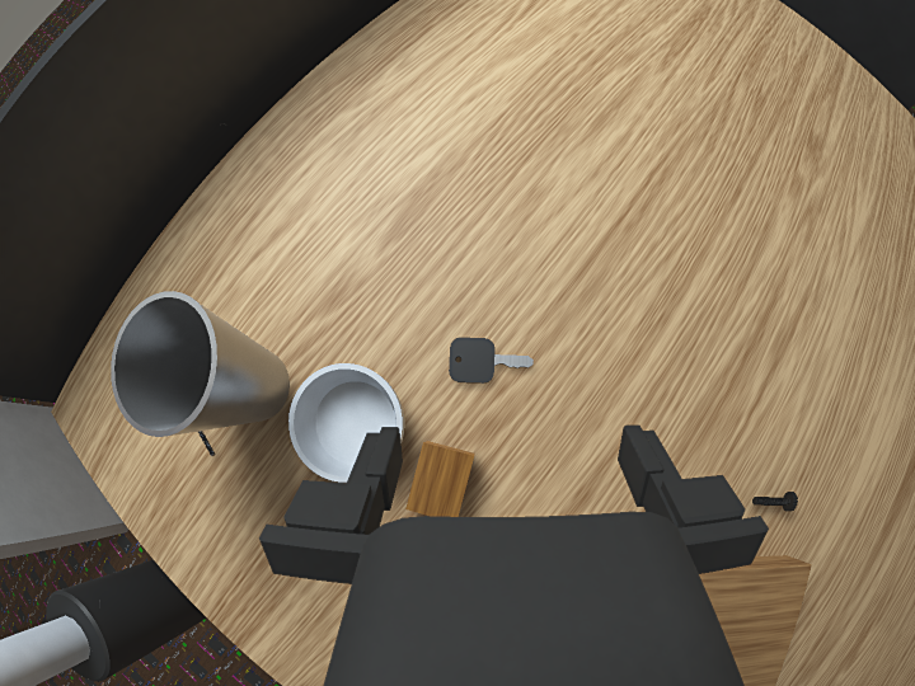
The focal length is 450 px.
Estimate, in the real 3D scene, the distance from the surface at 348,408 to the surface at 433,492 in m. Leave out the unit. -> 0.077
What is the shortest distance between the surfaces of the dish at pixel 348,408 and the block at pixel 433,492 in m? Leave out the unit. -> 0.013
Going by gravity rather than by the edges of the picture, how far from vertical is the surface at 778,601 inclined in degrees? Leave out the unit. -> 90
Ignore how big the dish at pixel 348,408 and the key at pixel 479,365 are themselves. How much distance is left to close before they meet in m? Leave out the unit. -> 0.035
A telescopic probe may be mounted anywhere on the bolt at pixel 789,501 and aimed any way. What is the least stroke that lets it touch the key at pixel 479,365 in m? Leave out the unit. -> 0.181
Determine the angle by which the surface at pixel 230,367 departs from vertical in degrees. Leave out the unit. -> 6
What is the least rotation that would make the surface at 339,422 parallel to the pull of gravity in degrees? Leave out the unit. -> 90
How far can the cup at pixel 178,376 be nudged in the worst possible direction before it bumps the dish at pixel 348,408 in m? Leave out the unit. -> 0.013
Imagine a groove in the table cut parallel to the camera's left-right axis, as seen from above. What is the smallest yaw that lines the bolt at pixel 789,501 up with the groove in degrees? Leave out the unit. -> 9
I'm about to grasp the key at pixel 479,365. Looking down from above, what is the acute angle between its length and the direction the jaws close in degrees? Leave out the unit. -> 2
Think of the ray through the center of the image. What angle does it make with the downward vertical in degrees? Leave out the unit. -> 11
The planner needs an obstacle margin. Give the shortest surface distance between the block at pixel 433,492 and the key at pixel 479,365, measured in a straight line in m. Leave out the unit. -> 0.040
